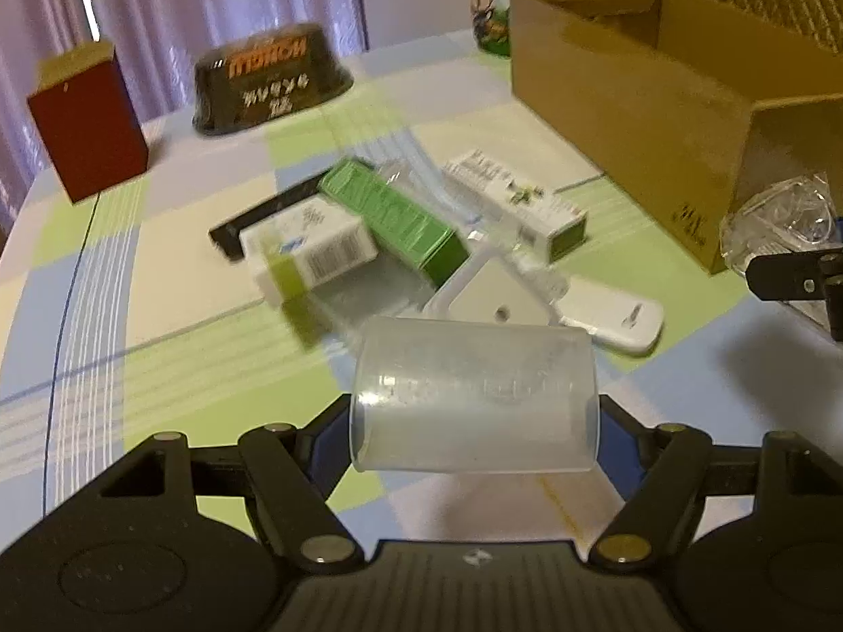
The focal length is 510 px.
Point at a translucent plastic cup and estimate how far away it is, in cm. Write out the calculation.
Pixel: (473, 396)
Edges: (351, 392), (598, 402)
Size in pixels = sqrt((598 - 351)^2 + (402 - 392)^2) = 247 px
Physical size ≈ 6.9 cm
Depth = focal length * physical size / size in pixels = 510 * 6.9 / 247 = 14.2 cm
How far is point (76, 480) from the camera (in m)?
0.223
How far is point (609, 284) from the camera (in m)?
0.332
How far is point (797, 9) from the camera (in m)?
0.664
